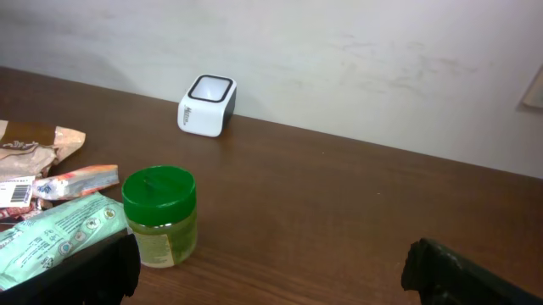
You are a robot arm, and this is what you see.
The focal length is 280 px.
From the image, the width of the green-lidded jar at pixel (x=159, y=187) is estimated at 6.0 centimetres.
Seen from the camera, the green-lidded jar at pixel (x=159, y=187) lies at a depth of 25.8 centimetres.
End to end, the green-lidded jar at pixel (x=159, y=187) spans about 10.0 centimetres.
